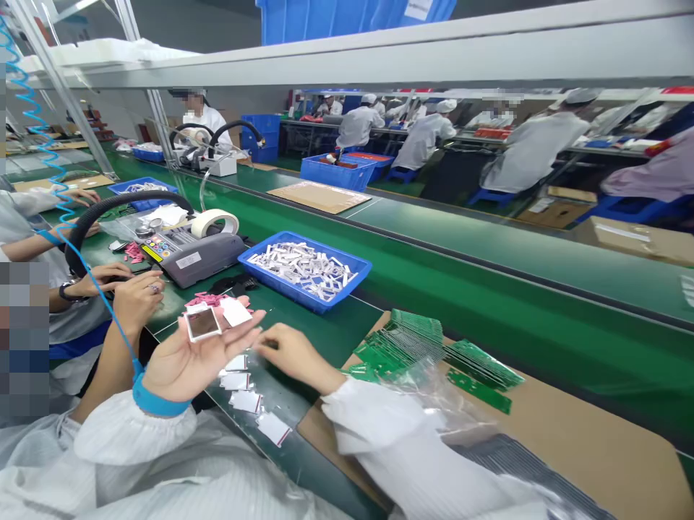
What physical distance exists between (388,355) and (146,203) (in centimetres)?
90.5

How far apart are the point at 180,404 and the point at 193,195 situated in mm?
1600

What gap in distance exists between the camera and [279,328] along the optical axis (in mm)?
347

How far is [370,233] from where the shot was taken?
0.803 metres

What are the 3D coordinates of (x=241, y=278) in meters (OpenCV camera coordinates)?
(-0.235, 0.059, 0.482)

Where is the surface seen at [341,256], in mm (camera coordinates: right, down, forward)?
(-16, -12, 565)

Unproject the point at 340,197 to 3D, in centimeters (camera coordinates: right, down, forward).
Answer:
(-2.8, -35.5, 100.4)

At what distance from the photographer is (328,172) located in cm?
203.0

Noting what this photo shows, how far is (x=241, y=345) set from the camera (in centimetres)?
21.2

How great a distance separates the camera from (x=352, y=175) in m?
1.978

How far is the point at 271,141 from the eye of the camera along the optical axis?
3564 mm

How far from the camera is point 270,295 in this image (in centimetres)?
47.9

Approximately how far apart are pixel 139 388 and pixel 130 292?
202 mm

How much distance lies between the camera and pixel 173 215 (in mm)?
453

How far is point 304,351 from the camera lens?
306mm

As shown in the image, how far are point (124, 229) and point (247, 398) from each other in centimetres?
68.4
